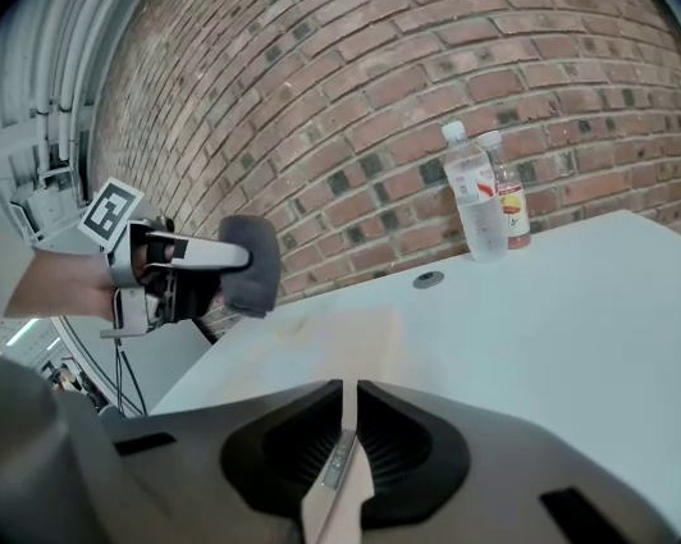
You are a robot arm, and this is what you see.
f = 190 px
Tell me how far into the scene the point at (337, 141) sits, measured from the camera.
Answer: Approx. 14.1 inches
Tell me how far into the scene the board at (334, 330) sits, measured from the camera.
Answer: Approx. 13.5 inches
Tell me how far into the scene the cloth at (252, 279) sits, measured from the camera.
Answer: Approx. 7.7 inches
